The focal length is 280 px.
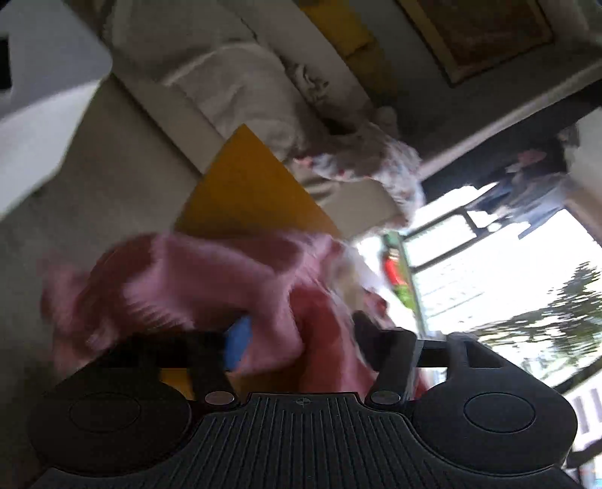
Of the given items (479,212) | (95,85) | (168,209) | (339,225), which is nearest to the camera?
(95,85)

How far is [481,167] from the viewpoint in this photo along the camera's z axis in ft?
4.227

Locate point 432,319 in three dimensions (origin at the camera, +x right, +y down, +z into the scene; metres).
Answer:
(1.280, 0.689, 2.474)

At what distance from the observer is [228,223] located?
0.253 meters

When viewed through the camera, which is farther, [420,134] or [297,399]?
[420,134]

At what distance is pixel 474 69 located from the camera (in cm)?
122.7

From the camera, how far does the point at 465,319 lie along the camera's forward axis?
218.1 centimetres

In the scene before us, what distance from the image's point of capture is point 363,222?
1.037 metres

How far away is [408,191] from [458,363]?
3.091ft

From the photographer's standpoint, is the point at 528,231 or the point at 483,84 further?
the point at 528,231

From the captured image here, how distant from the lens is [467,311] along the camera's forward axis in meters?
2.227

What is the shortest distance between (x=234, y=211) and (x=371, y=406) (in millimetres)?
234

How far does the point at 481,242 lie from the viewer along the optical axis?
251.8 centimetres

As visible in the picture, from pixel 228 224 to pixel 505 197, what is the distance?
2736 millimetres

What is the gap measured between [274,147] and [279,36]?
0.778 metres

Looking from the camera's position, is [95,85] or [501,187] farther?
[501,187]

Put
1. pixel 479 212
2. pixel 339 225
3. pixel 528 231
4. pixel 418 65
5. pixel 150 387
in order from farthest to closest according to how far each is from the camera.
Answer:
pixel 479 212 → pixel 528 231 → pixel 418 65 → pixel 339 225 → pixel 150 387

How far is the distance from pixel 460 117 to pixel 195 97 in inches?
49.58

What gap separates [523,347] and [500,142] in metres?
1.479

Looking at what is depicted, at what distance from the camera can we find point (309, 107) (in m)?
1.130

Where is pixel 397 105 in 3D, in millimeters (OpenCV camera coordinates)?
(520, -771, 1311)

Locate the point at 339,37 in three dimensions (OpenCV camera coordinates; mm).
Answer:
(208, -1146, 1200)

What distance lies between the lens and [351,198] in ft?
3.189
